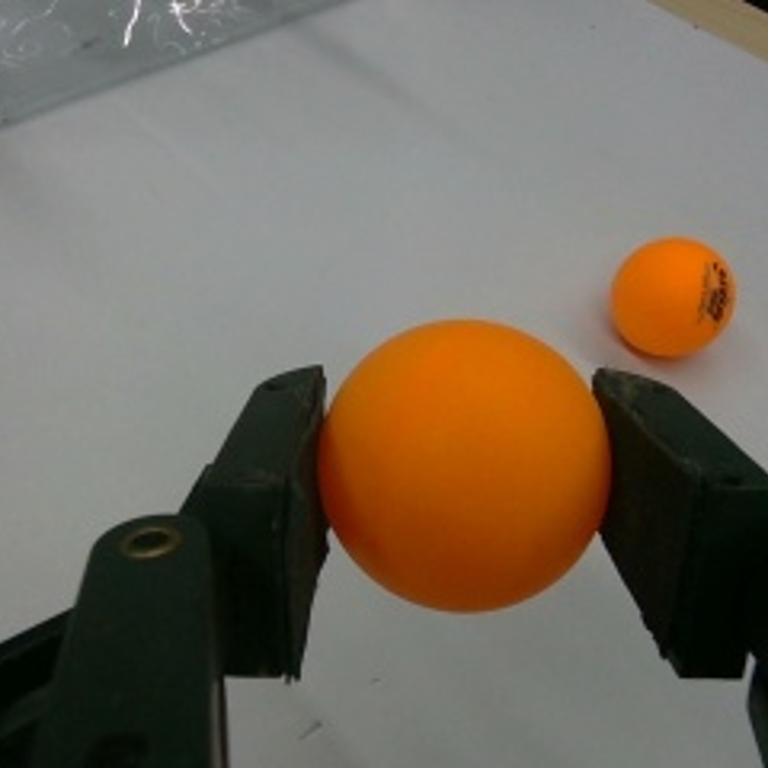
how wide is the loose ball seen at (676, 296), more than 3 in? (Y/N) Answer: N
